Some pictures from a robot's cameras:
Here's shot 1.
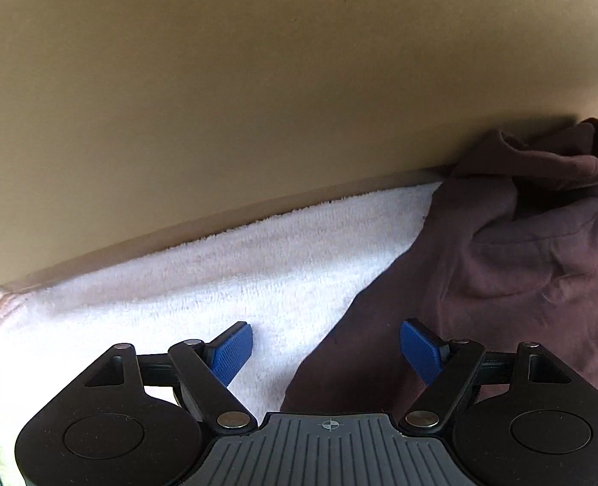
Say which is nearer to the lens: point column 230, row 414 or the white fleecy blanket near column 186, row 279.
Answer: Point column 230, row 414 is closer.
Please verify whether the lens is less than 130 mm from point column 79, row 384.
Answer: Yep.
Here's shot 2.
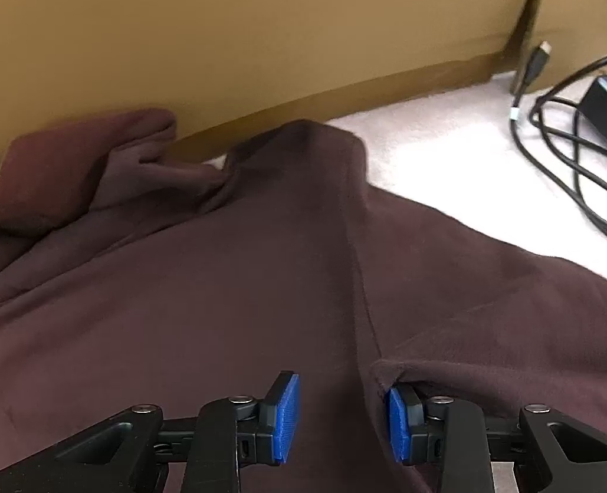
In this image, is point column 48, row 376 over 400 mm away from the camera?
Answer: Nope.
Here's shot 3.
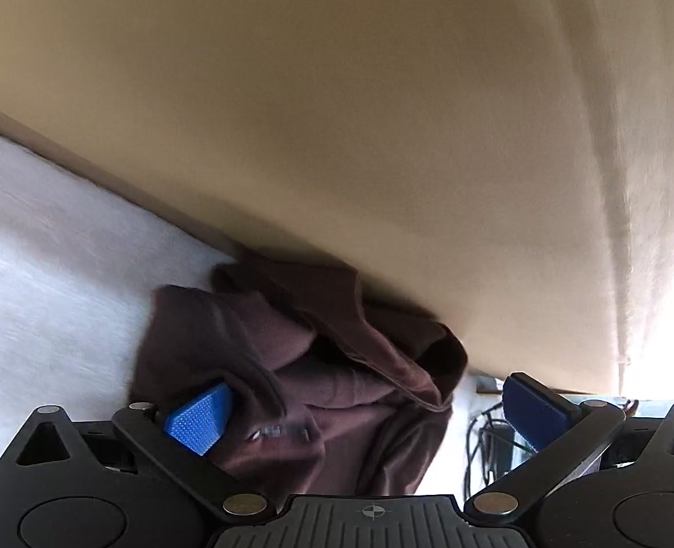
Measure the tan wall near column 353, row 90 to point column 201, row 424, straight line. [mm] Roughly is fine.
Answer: They're about 96 mm apart.
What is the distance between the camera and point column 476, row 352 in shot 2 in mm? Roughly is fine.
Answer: Around 155 mm.
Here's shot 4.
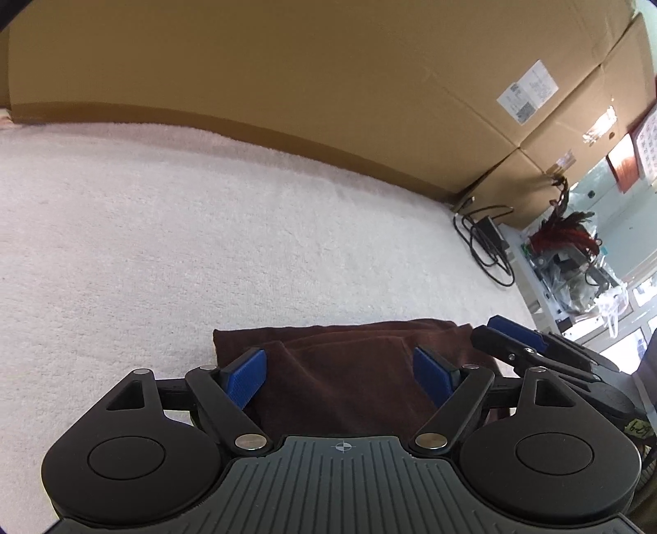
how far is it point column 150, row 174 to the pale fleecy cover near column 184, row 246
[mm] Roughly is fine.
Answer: About 88 mm.
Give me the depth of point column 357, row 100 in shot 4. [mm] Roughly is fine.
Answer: Point column 357, row 100 in shot 4 sits about 293 mm away.
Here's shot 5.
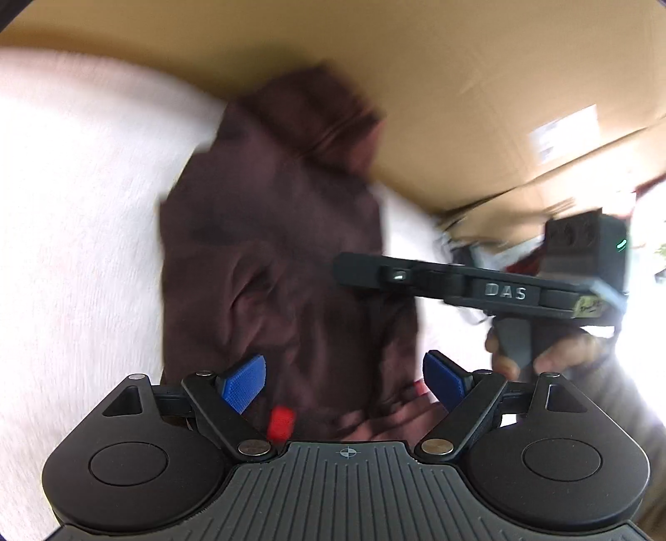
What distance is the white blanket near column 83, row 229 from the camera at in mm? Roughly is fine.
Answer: Its depth is about 125 mm.
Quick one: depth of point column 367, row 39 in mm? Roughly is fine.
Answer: 179 mm.
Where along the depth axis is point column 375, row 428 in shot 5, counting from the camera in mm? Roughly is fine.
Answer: Roughly 179 mm.
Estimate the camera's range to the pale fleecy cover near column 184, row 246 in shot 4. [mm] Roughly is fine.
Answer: Estimated at 212 mm.
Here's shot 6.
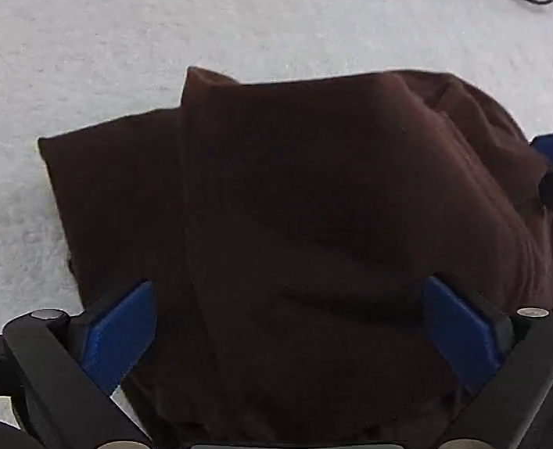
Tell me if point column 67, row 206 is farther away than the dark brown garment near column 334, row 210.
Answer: Yep.
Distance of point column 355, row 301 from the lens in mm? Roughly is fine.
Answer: That's 155 mm.
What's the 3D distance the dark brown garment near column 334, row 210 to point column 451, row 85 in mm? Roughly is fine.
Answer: roughly 163 mm
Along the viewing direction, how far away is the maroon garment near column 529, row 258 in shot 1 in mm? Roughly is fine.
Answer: Roughly 152 mm from the viewpoint.
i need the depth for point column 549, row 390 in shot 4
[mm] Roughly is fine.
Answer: The camera is 75 mm from point column 549, row 390 in shot 4.
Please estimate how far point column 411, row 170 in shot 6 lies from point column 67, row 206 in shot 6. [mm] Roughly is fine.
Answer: About 117 mm, straight-line.
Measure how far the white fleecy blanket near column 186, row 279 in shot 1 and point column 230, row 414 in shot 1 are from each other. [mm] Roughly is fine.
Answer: Just about 119 mm.
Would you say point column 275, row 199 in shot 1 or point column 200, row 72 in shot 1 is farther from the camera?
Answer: Point column 275, row 199 in shot 1.
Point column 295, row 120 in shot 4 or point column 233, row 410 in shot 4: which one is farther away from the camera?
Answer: Looks like point column 295, row 120 in shot 4.
